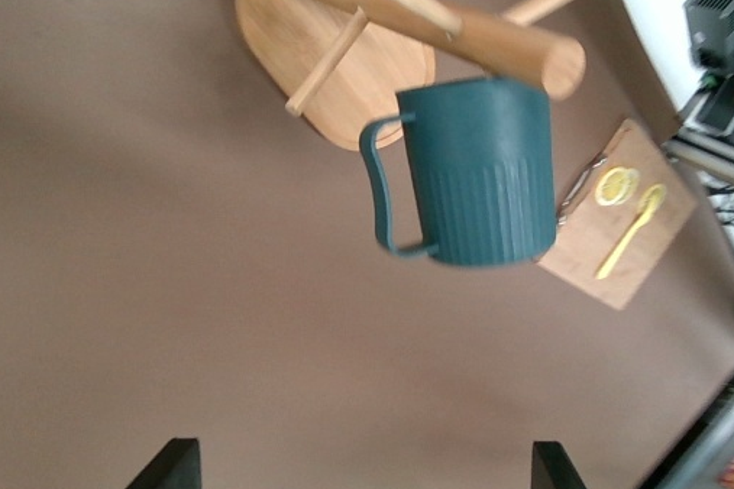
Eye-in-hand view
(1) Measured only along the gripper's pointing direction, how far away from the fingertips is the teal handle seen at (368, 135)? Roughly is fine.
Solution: The teal handle seen at (368, 135) is 6 in ahead.
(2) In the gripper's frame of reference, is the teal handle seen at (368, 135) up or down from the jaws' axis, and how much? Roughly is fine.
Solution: For the arm to point straight at the teal handle seen at (368, 135), its up/down shift in the gripper's frame is 4 in up.
